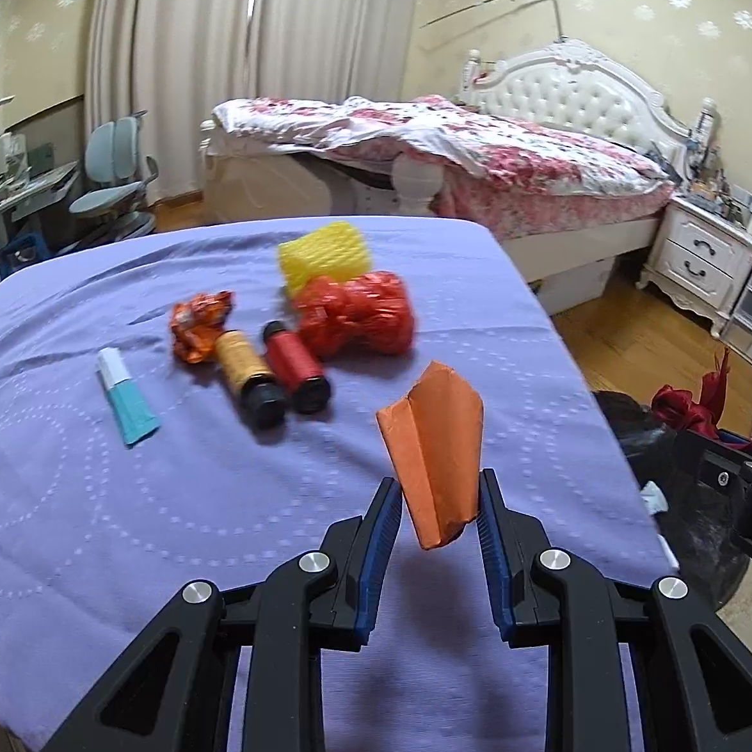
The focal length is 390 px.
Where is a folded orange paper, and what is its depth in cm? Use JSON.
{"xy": [435, 454], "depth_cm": 11.9}
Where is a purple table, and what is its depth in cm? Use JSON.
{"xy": [112, 505], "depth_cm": 14.0}
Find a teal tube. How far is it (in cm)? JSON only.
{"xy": [126, 397], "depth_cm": 18.3}
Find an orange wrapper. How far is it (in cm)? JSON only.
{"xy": [200, 324], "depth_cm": 20.4}
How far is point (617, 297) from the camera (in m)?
1.725
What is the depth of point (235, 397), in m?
0.202
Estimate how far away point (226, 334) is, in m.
0.211
